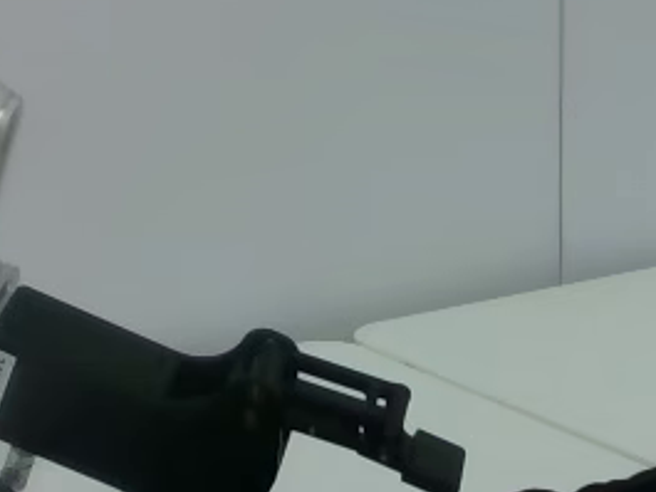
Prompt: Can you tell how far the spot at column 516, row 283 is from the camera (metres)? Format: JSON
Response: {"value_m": 1.013}

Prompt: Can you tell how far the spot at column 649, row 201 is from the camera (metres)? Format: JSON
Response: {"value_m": 1.053}

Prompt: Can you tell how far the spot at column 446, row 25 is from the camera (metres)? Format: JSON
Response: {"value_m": 0.948}

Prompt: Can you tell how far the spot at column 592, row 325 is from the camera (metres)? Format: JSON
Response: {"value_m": 0.914}

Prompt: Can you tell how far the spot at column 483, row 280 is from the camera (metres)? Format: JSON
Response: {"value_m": 1.000}

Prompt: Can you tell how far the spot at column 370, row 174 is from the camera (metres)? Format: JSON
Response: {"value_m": 0.943}

